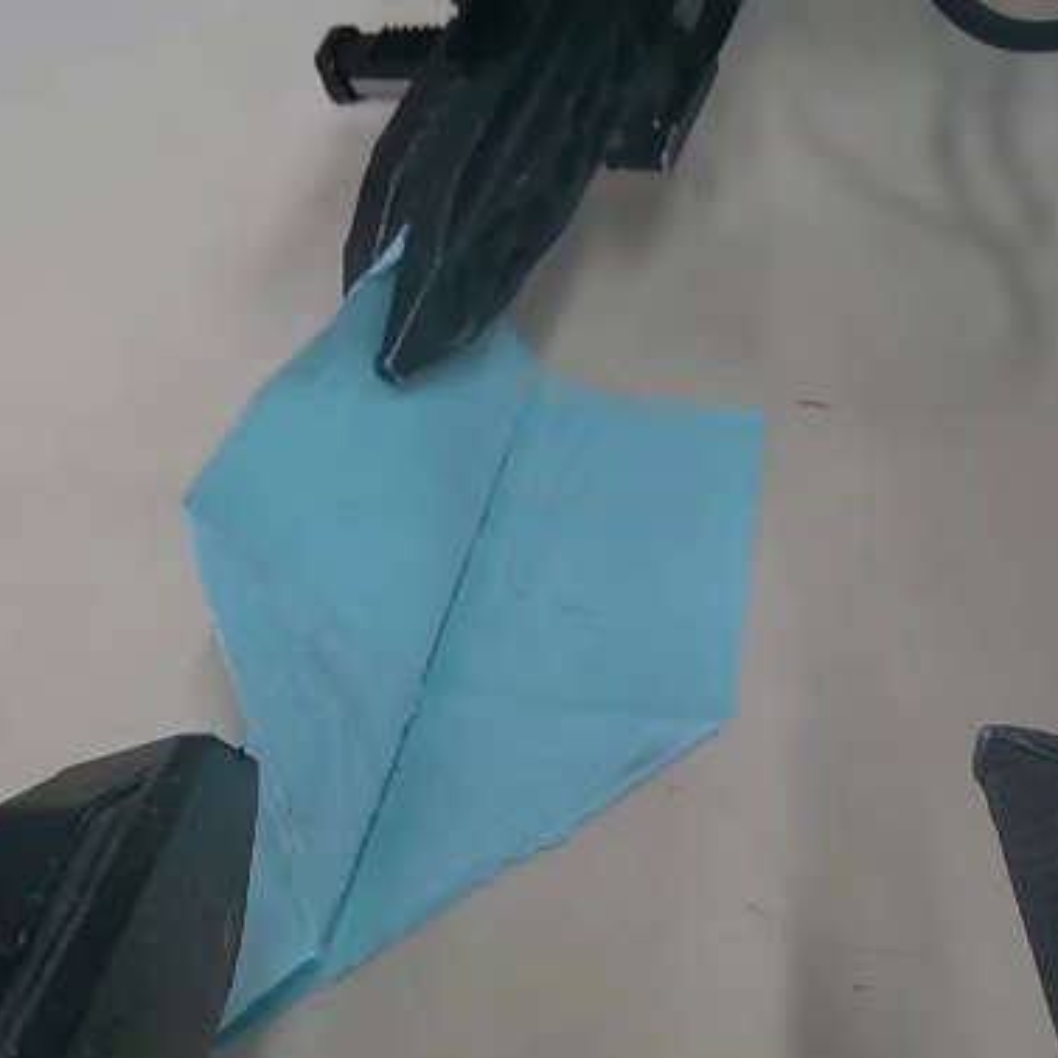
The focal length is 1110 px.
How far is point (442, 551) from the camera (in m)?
0.178
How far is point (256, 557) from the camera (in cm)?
16.3
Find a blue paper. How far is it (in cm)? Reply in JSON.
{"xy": [475, 573], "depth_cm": 17.9}
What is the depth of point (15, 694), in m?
0.171
